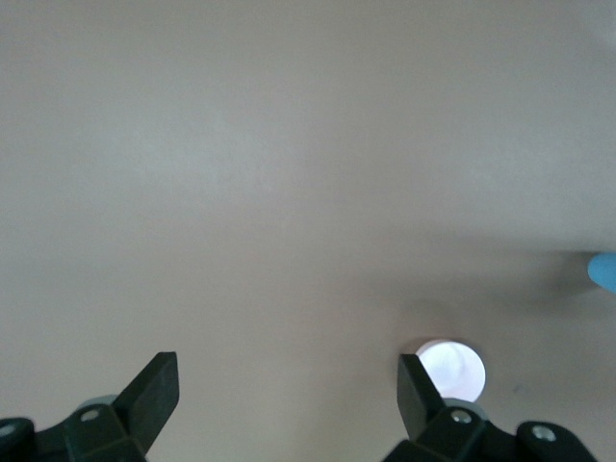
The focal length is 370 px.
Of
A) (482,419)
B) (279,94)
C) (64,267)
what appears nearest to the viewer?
(482,419)

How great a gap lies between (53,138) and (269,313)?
1.551ft

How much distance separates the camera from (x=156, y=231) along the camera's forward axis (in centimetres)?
64.0

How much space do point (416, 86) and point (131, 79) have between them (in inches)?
18.33

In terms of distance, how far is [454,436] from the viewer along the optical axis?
9.7 cm

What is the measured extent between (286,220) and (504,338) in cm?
42.8

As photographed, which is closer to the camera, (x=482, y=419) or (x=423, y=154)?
(x=482, y=419)

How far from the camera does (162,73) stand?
607mm

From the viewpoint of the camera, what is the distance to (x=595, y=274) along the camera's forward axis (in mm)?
599

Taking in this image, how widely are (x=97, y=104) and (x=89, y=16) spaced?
137mm

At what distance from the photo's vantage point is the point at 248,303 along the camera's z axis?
0.650 meters

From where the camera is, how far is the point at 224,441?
0.684m

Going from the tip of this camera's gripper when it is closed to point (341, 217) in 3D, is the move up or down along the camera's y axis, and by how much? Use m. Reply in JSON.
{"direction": "up", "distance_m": 0.093}

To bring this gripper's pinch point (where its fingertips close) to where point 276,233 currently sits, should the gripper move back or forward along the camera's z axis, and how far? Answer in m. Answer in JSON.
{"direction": "forward", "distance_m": 0.469}

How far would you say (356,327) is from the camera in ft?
2.129

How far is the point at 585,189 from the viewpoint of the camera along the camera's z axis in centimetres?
60.5

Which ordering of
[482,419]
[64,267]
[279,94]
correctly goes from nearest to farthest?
[482,419]
[279,94]
[64,267]

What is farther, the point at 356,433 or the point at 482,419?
the point at 356,433

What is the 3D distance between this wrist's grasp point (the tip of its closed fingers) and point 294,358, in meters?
0.520

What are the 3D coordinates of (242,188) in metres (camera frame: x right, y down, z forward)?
(-0.116, -0.079, 0.626)

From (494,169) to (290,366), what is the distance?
0.482m

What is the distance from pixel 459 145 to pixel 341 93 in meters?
0.210

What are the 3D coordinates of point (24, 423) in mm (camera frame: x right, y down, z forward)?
(-76, 50, 99)

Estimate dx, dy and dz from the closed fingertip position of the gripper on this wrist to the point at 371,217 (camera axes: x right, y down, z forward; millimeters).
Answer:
(111, -92, 460)

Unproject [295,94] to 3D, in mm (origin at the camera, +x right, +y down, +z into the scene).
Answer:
(-26, -228, 604)

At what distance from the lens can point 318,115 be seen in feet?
1.990
